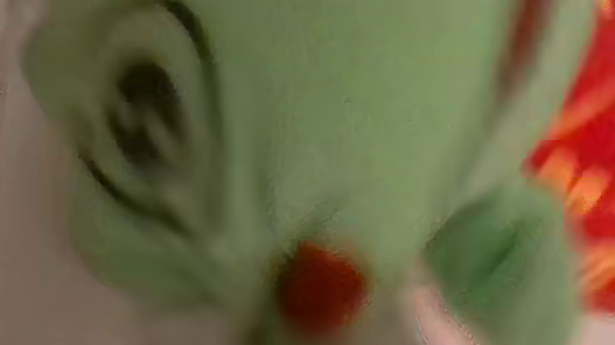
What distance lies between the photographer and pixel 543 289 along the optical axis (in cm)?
12.0

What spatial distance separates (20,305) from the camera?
0.535ft

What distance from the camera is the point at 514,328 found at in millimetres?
121

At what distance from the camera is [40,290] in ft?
0.54

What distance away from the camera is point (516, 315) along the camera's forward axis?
0.12m

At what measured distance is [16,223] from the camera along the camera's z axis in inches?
6.69

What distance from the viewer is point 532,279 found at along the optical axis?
11.9cm

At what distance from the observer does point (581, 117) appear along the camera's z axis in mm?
128
